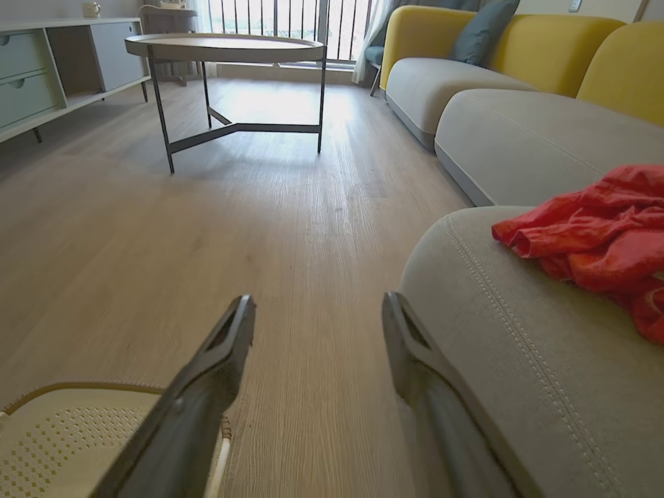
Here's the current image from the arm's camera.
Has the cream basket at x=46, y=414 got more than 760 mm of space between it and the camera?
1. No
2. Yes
1.
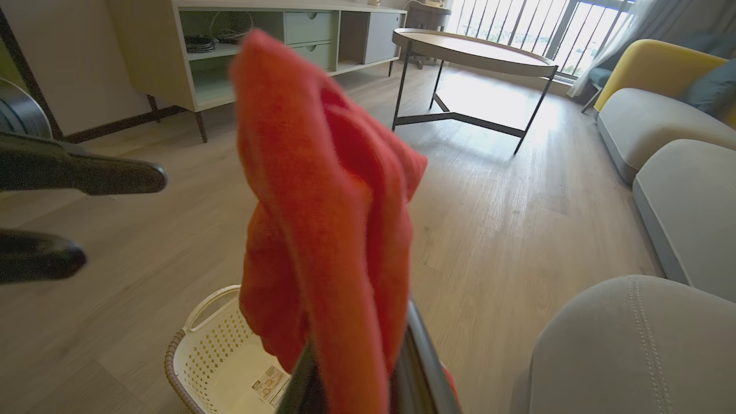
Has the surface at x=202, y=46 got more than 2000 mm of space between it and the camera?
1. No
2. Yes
1.
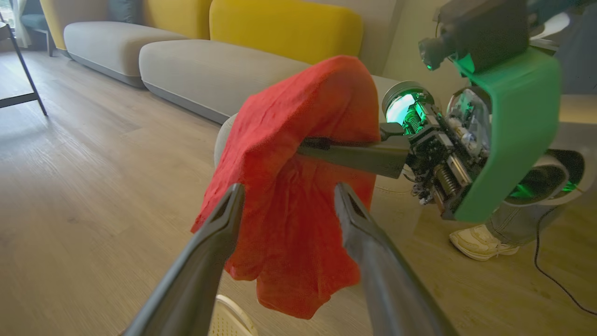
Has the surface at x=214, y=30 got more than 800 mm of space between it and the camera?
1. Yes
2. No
1.
